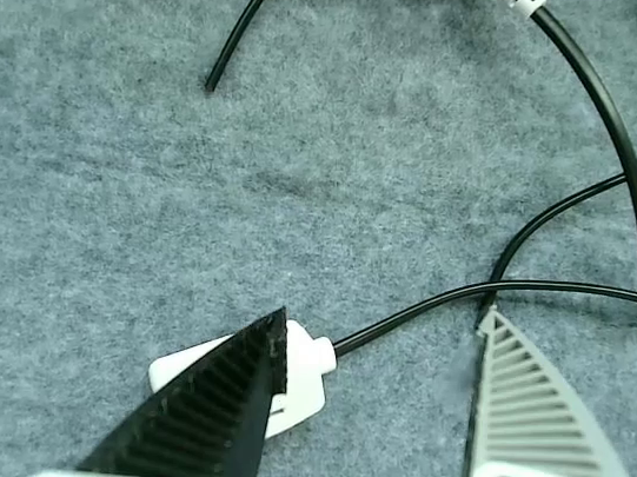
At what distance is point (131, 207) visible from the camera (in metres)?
0.173

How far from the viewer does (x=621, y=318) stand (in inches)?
7.72

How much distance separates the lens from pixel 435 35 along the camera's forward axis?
0.618ft

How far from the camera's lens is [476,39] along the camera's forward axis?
190 mm

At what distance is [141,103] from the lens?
17.4 centimetres

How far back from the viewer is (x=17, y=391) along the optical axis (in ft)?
0.550

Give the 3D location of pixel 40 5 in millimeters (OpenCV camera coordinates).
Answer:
(-88, -74, 170)

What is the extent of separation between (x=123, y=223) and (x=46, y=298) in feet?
0.110

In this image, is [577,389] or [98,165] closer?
[98,165]

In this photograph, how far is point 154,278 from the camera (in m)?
0.174

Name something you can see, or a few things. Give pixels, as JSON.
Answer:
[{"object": "black cable", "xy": [508, 287]}]

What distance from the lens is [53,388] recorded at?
0.169 metres

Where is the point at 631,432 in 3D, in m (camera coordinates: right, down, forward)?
(0.116, 0.072, 0.196)

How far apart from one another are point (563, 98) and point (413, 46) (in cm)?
5.8

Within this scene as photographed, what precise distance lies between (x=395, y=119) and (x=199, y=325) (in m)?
0.097

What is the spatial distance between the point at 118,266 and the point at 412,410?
0.364ft

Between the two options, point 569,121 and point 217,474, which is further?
point 569,121

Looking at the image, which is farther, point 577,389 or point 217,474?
point 577,389
